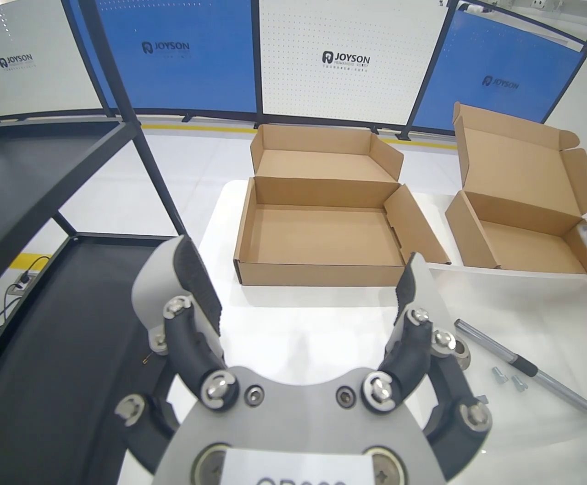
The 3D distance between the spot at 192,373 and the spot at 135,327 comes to 54.4 cm.
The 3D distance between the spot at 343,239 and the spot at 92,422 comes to 54.7 cm.
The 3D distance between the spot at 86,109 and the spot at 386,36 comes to 256.3 cm.
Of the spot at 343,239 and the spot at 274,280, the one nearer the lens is the spot at 274,280.
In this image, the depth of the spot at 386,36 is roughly 139.9 cm.
